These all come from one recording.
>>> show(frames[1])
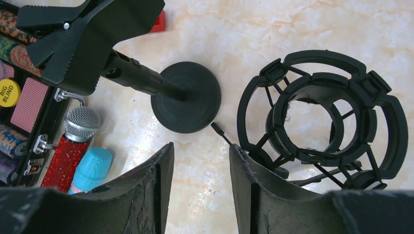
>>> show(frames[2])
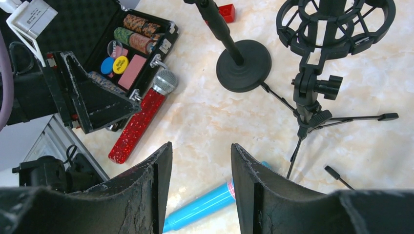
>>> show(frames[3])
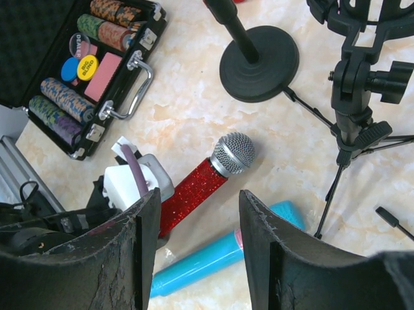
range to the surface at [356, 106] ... 16 cm.
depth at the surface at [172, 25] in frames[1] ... 34 cm.
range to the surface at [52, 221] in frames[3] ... 26 cm.
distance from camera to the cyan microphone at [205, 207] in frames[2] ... 35 cm.
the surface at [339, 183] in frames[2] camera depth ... 30 cm.
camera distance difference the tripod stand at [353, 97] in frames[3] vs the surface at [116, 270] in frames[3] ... 8 cm.
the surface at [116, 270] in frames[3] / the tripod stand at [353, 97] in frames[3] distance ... 14 cm.
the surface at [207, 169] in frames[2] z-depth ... 40 cm.
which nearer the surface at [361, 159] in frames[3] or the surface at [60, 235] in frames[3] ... The surface at [60, 235] in frames[3].
